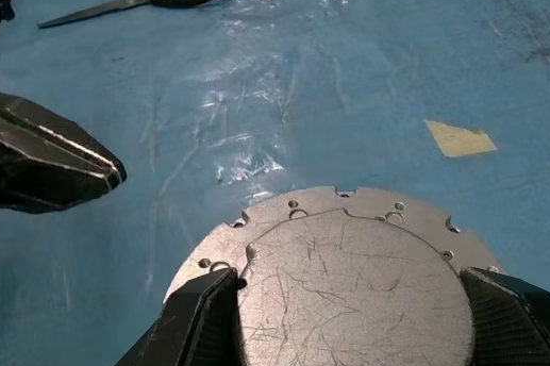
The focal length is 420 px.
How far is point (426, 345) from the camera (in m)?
0.086
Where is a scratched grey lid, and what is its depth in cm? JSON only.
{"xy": [353, 326], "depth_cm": 9.0}
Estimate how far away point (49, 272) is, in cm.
18.7
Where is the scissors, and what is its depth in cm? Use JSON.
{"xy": [135, 1], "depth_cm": 31.4}
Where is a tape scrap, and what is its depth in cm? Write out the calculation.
Position in the image: (460, 137)
Edges: (433, 137), (496, 150)
Size in the image = √((496 - 433)² + (150 - 137)²) = 64 px
Physical size ≈ 2.9 cm
Distance from the camera = focal length × physical size / size in the image = 420 × 2.9 / 64 = 19.0 cm
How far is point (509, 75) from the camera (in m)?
0.219
